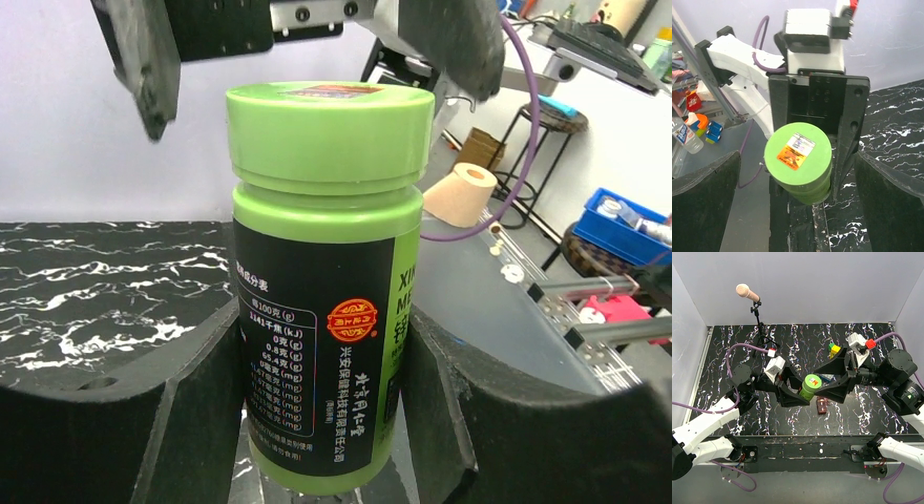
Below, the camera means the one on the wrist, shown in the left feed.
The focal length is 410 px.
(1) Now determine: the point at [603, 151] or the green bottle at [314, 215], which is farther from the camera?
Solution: The point at [603, 151].
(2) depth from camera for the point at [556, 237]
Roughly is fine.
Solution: 247cm.
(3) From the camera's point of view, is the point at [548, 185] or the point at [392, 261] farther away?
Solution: The point at [548, 185].
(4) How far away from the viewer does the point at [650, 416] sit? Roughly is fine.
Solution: 4cm.
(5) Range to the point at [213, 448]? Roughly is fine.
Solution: 10cm.
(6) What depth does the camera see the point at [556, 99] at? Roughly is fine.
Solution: 242cm.
